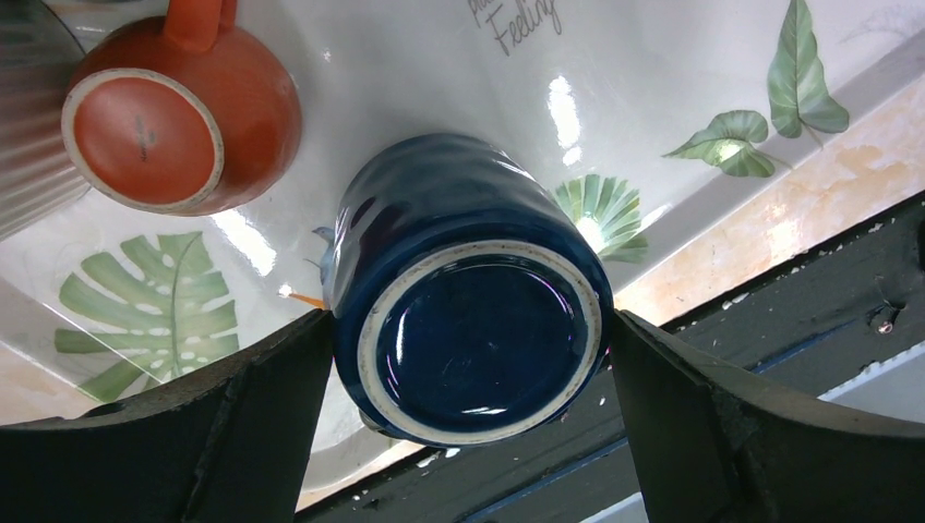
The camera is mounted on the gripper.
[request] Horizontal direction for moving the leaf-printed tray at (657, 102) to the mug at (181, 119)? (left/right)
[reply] left
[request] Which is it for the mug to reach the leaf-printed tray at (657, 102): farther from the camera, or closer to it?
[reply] farther
